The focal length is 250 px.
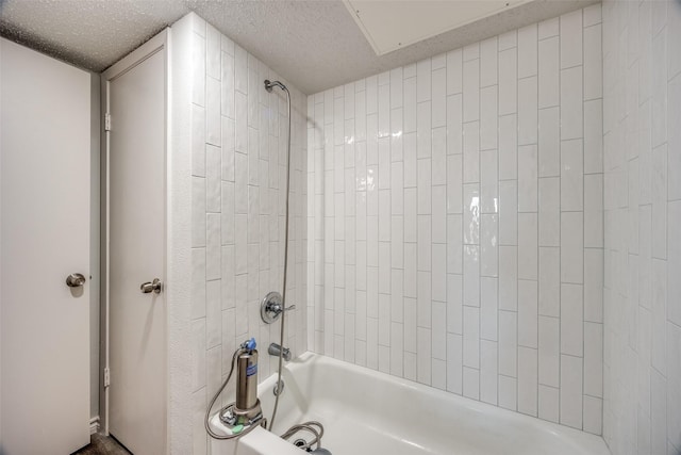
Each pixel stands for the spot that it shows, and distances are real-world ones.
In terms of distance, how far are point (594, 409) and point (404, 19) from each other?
182 cm

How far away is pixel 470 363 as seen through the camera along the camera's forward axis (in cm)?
125

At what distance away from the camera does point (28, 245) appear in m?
1.13

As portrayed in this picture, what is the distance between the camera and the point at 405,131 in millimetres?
1431

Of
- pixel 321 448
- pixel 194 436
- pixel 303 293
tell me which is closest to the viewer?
pixel 194 436

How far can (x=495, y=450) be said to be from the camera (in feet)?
3.84

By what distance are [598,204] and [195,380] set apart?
182cm

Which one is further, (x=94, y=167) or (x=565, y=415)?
(x=94, y=167)

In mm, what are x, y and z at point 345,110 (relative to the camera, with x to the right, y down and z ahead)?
(31, -751, 1625)

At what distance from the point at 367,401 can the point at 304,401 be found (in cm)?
39

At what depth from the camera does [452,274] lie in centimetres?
130

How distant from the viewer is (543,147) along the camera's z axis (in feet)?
3.70

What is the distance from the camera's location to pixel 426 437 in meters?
1.31

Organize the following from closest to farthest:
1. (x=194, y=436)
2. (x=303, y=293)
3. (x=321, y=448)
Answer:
(x=194, y=436), (x=321, y=448), (x=303, y=293)

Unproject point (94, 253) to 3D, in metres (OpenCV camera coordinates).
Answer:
(-1.41, 0.15, 1.45)

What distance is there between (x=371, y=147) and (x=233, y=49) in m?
0.86

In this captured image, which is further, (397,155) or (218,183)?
(397,155)

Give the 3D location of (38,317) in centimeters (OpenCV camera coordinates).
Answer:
(-139, 41, 117)

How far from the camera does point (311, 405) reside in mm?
1572

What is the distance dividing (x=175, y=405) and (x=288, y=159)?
1311 millimetres

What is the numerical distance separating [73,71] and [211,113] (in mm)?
814

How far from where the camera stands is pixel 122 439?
135 centimetres

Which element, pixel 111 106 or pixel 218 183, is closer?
pixel 218 183
